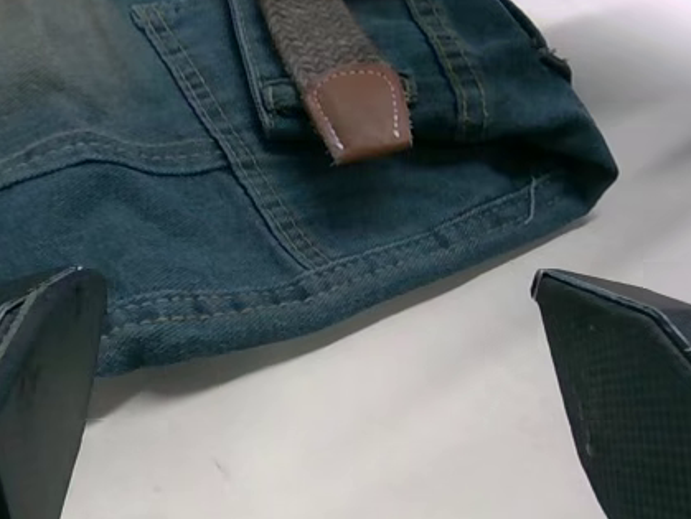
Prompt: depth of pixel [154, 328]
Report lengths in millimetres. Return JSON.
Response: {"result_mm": 173}

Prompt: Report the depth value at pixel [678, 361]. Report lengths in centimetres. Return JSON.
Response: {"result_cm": 7.3}

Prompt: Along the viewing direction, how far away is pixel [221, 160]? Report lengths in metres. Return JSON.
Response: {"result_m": 0.213}

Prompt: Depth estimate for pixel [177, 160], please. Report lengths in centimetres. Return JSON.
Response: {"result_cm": 20.9}

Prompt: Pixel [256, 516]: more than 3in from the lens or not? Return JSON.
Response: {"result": true}

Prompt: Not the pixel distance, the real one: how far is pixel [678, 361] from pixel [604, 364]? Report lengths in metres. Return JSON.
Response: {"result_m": 0.014}

